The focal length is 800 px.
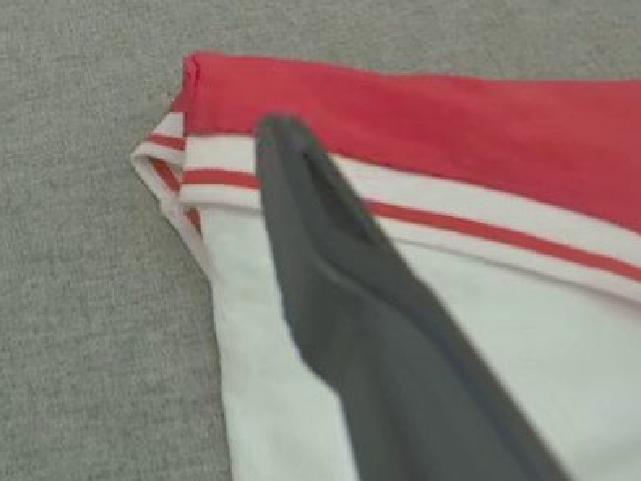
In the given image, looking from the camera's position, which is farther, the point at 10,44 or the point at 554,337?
the point at 10,44

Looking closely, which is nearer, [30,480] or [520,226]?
[30,480]

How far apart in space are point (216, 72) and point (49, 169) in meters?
0.056

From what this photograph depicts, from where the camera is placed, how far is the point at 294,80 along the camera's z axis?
0.208 metres

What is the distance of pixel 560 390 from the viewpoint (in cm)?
19.3

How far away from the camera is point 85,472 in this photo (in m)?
0.183

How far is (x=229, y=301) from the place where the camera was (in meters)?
0.199

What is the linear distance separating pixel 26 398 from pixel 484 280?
10.9 cm

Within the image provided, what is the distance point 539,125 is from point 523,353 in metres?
0.061

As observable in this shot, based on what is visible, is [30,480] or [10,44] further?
[10,44]

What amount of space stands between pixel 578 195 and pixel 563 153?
0.013 meters

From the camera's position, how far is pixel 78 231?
0.207 m

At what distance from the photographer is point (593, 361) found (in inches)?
7.80

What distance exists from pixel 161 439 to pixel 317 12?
14.0cm

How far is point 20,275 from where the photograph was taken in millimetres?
199

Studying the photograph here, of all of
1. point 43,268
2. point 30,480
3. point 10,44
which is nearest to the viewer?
point 30,480

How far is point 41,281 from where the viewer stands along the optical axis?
19.9 cm

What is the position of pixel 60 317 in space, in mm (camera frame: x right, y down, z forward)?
(-63, 21, 196)

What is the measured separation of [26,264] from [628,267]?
14.0cm

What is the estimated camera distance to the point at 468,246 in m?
0.202

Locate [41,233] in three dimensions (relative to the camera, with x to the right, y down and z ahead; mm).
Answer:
(-72, 0, 206)

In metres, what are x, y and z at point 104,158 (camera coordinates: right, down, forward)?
(-0.058, -0.022, 0.219)

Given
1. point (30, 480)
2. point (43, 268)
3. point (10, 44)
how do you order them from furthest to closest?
point (10, 44) > point (43, 268) > point (30, 480)
